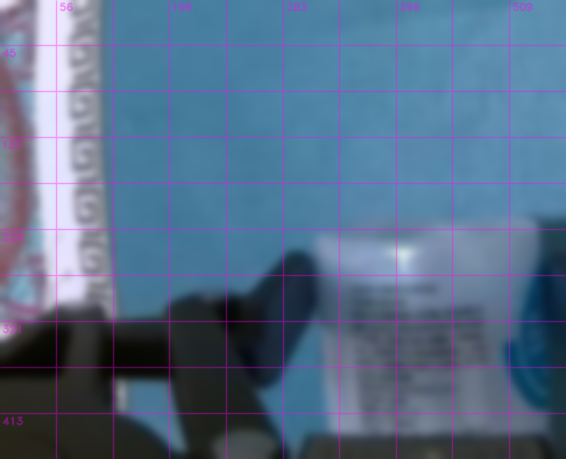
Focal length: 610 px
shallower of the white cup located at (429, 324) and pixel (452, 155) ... the white cup located at (429, 324)
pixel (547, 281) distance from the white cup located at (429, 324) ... 3cm
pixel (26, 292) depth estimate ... 34cm
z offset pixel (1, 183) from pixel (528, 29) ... 18cm
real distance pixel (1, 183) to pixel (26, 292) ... 6cm
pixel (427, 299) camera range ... 12cm
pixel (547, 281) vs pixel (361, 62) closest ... pixel (547, 281)
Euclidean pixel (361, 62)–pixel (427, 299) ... 10cm
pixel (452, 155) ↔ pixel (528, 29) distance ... 4cm
